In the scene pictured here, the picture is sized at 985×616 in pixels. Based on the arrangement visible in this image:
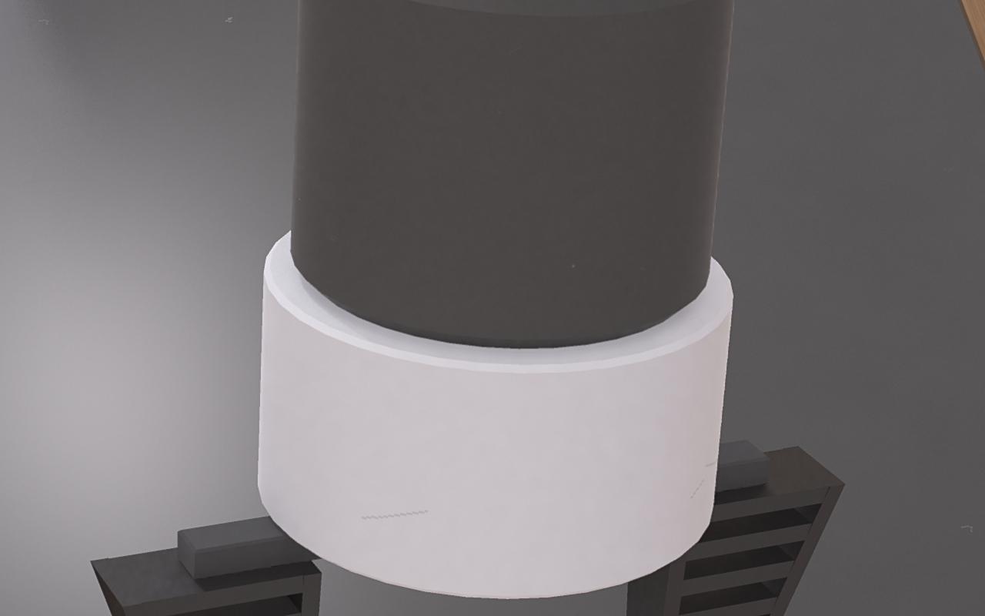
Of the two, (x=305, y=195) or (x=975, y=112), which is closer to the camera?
(x=305, y=195)

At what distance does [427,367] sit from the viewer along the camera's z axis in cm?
48.9

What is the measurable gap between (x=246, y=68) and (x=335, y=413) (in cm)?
36.3

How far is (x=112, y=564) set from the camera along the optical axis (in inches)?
20.51

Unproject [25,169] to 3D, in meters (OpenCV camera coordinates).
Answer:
(-0.132, -0.039, 0.829)

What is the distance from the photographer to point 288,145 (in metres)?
0.834

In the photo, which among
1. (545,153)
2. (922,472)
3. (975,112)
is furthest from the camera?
(975,112)

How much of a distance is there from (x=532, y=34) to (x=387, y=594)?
0.306 m

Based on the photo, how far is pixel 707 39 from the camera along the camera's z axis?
19.20 inches

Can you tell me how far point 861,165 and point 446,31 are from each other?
378mm

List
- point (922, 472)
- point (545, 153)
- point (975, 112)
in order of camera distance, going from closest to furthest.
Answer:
point (545, 153)
point (922, 472)
point (975, 112)

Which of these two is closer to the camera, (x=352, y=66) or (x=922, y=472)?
(x=352, y=66)

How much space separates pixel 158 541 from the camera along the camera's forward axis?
75.8 centimetres

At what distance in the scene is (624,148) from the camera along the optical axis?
0.482 metres

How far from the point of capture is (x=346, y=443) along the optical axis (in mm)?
501

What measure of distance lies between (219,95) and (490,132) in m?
0.379

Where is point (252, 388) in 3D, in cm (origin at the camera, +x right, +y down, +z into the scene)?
(-6.4, 2.2, 78.6)

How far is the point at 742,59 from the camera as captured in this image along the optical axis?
2.802 feet

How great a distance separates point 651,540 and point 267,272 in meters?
0.083

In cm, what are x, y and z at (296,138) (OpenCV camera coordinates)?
(-3.4, -2.9, 50.8)

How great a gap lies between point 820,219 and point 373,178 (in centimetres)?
35.2

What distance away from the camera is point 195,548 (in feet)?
1.690

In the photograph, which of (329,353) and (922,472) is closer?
(329,353)
